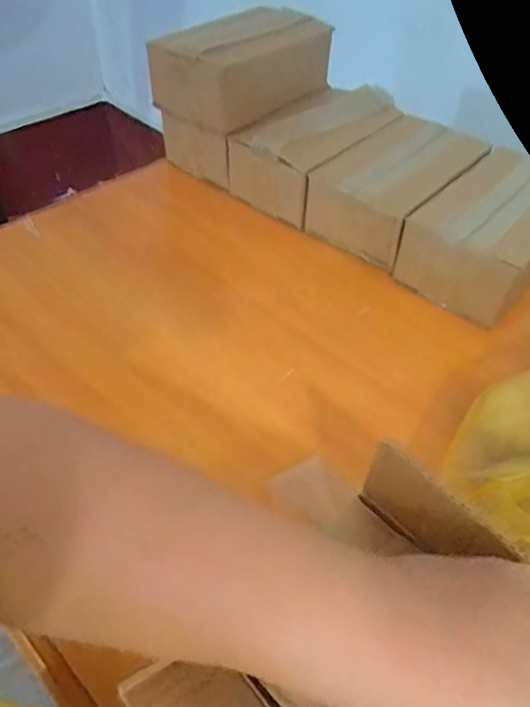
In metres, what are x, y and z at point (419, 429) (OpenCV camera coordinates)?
(0.126, 0.062, 0.439)

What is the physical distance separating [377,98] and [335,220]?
211 mm

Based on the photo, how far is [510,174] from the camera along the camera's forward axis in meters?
0.588

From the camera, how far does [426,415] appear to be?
1.486 ft

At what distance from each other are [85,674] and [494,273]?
1.430 ft

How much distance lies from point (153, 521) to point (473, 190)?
50.0 centimetres

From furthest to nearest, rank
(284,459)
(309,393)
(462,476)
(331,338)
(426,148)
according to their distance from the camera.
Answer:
(426,148) > (331,338) > (309,393) > (284,459) > (462,476)

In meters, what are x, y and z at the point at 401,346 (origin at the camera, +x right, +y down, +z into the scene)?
(0.128, -0.006, 0.505)

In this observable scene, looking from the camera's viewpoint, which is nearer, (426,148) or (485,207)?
(485,207)

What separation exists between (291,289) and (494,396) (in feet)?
0.776

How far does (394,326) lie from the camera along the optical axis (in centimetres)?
52.0

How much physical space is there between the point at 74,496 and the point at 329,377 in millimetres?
293

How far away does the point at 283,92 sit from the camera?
0.735m

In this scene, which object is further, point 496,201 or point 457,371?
point 496,201

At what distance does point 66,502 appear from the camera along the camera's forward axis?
0.695ft

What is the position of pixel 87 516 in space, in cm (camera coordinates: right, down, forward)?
(-6.8, 6.3, 20.8)

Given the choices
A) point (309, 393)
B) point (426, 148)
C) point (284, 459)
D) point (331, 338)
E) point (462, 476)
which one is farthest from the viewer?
point (426, 148)

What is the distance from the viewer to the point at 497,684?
177mm

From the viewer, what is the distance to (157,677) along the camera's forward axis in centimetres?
22.2

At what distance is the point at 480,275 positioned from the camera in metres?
0.495

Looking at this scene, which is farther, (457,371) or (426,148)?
(426,148)

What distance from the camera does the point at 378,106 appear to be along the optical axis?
67.5 centimetres

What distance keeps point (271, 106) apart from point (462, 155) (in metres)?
0.266
